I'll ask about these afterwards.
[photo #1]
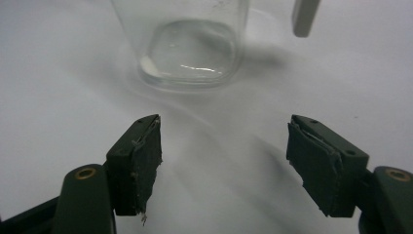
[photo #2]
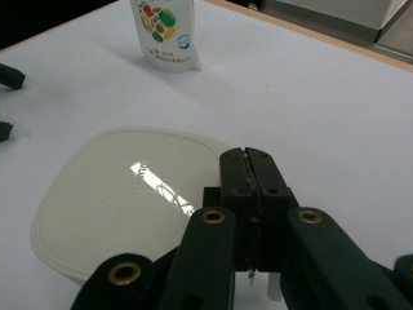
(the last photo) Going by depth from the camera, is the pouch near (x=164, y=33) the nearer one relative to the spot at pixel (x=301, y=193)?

no

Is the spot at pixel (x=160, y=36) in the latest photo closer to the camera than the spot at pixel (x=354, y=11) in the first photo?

no

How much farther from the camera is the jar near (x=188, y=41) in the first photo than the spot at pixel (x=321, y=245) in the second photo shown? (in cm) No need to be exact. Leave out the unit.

11

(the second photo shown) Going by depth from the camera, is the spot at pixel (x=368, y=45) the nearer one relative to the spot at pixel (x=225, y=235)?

no

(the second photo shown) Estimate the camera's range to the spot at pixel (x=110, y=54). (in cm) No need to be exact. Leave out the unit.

40

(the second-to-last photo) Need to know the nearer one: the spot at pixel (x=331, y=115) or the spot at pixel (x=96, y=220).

spot at pixel (x=96, y=220)

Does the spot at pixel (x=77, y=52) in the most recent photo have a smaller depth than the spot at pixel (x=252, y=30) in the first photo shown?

no

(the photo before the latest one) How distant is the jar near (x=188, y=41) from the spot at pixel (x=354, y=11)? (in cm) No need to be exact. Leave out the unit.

14

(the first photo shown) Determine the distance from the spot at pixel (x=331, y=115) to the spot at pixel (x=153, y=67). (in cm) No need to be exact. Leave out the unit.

12

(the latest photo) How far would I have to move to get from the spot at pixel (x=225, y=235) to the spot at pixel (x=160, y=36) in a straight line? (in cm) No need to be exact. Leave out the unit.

31

